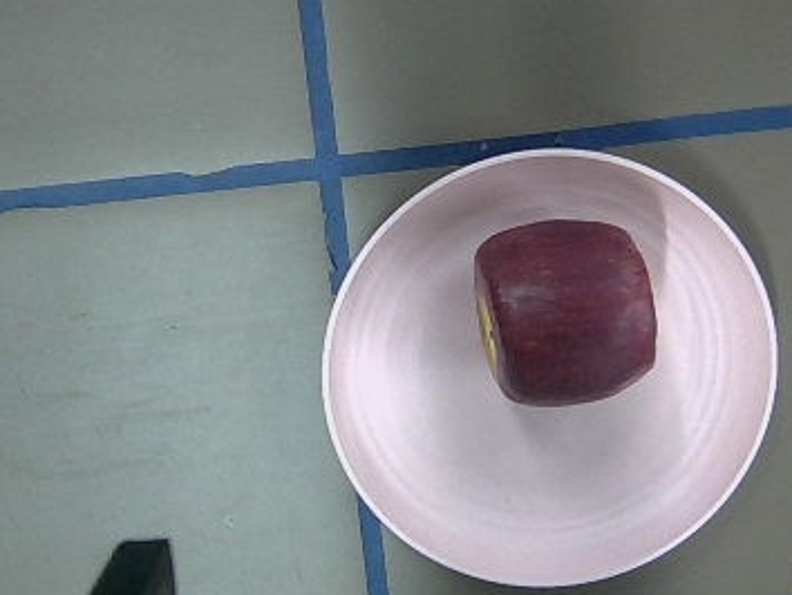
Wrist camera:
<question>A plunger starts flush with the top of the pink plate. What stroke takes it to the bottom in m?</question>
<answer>0.022 meters.</answer>
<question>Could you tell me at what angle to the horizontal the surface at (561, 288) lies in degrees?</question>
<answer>29 deg.</answer>
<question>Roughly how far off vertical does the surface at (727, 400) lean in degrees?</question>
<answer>52 deg.</answer>
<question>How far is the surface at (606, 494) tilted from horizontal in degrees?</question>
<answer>18 deg.</answer>
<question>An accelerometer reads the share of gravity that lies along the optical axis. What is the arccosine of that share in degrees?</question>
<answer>13 deg.</answer>
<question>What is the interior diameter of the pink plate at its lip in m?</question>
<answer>0.190 meters.</answer>
